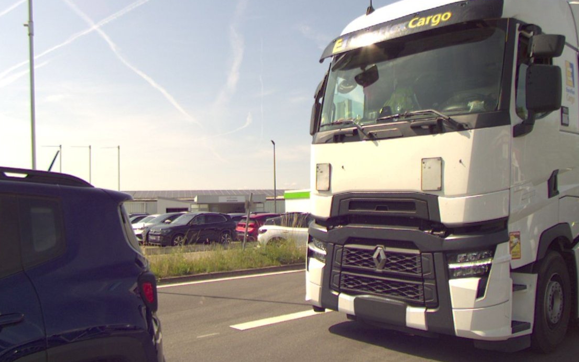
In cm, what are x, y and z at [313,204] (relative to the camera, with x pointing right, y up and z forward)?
(27, -26, 614)

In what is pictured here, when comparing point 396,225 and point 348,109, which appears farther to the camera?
point 348,109

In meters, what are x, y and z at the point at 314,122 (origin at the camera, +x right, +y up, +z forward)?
(0.31, 0.71, 6.77)

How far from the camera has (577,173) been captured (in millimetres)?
6042

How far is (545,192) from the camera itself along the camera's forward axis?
17.7 ft

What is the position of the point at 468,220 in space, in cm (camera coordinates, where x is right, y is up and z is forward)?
(163, -36, 494)

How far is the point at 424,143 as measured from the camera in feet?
17.2

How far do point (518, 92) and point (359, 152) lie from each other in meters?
1.74

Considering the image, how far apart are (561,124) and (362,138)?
1973 millimetres

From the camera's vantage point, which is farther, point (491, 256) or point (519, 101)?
point (519, 101)

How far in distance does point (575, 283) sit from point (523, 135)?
2106 mm

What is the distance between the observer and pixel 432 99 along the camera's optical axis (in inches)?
285

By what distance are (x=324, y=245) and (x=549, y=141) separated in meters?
2.52

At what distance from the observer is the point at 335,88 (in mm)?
6546

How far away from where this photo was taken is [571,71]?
5.94m

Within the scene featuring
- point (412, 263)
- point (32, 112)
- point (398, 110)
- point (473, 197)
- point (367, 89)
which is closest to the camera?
point (473, 197)

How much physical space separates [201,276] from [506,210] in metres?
6.69

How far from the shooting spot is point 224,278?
1023cm

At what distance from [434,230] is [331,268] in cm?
136

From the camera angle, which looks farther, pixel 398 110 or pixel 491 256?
pixel 398 110

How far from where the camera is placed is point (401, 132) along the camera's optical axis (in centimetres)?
543

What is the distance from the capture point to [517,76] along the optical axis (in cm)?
591

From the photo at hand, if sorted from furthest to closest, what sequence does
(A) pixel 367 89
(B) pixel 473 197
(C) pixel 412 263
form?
(A) pixel 367 89, (C) pixel 412 263, (B) pixel 473 197
